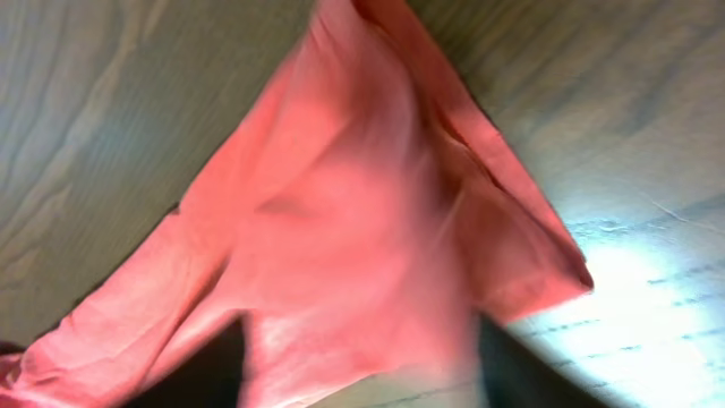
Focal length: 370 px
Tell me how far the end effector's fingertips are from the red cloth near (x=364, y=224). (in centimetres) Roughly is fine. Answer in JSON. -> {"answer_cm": 9}
